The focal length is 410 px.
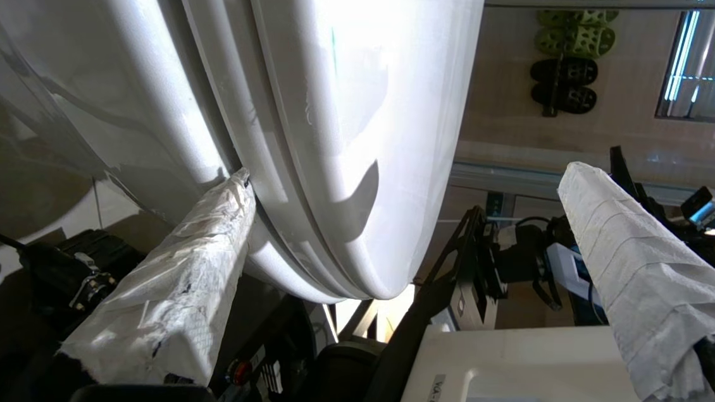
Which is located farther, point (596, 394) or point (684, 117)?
point (684, 117)

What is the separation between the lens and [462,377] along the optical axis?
1.174 feet

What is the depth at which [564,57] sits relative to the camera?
1.388 m

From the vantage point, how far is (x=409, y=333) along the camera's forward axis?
0.436 meters

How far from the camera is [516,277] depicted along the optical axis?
0.584 metres

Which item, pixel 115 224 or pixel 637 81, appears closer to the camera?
pixel 115 224

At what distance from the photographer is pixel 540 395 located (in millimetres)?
335

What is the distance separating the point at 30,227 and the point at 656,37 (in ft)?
5.470

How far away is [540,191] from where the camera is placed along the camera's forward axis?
1.169 m

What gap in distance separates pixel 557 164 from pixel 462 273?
2.509ft

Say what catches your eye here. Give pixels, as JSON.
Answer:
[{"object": "lid", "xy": [356, 97]}]

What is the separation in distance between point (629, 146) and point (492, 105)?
494mm

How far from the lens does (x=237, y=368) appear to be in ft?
1.411

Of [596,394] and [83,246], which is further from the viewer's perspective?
[83,246]

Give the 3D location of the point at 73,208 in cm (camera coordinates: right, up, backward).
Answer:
(-33.9, -1.0, -49.9)

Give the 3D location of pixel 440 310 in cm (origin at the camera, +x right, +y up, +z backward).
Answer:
(9.3, -12.3, -45.3)

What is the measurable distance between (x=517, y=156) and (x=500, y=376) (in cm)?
94.0

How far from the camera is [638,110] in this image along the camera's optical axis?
136.4 centimetres
